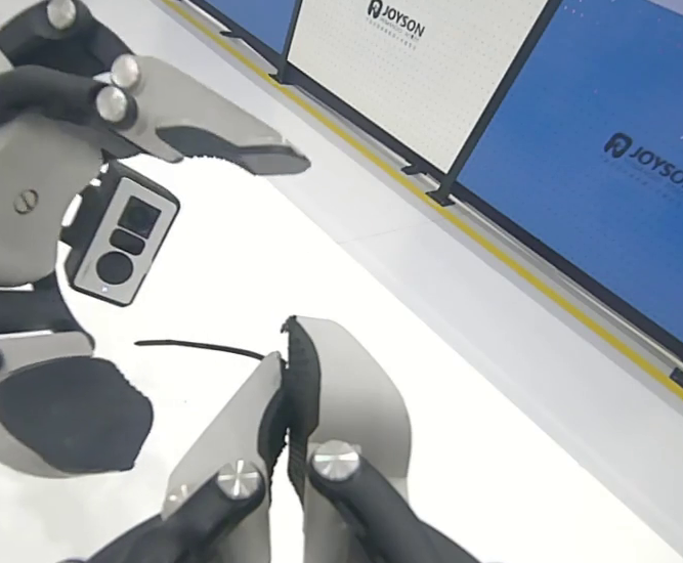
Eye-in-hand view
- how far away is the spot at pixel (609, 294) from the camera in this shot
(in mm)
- Looks like 2238mm.
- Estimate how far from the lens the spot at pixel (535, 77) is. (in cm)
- Close to 228.2cm.
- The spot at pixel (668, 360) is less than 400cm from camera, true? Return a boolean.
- true
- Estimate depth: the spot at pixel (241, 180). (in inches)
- Its depth is about 25.9in.
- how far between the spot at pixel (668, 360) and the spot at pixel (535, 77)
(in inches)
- Around 53.7in, point to point.
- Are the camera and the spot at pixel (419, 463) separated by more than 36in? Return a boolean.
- false
